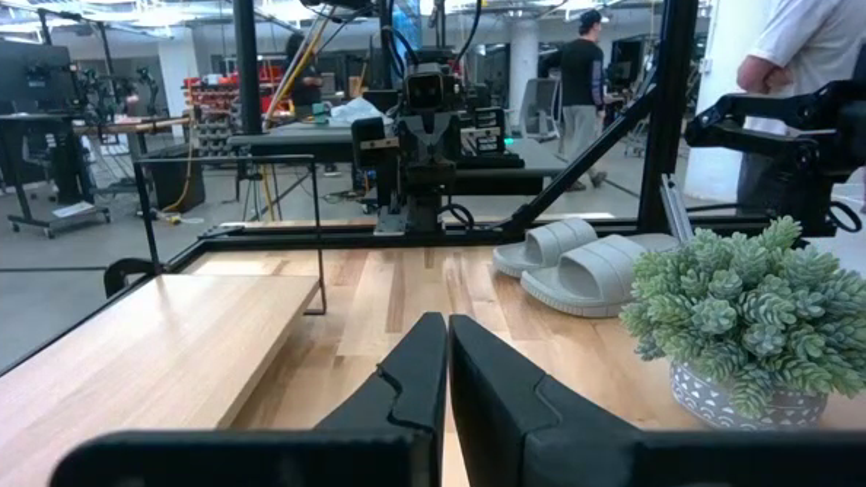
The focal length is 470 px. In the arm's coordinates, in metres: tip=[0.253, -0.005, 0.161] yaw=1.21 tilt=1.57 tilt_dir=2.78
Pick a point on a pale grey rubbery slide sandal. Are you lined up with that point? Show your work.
Pale grey rubbery slide sandal: at (556, 238)
Where the gripper would land if lowered vertically: below the picture
Gap right in the picture ≈ 0.149 m
Gap up in the picture ≈ 0.389 m
Picture right, in the arm's axes = (cos(yaw), sin(yaw)) = (cos(1.21), sin(1.21)) = (0.353, 0.936)
Picture up, in the arm's axes = (-sin(yaw), cos(yaw)) = (-0.936, 0.353)
Move = gap right × picture right + gap up × picture up = 0.149 × (0.353, 0.936) + 0.389 × (-0.936, 0.353) = (-0.312, 0.277) m
Goal = tip + move = (0.253, -0.005) + (-0.312, 0.277) = (-0.059, 0.272) m
Length of the move = √((-0.312)² + 0.277²) = 0.417 m
Lined up (within 0.02 m)? 0.417 ≥ 0.02, so no
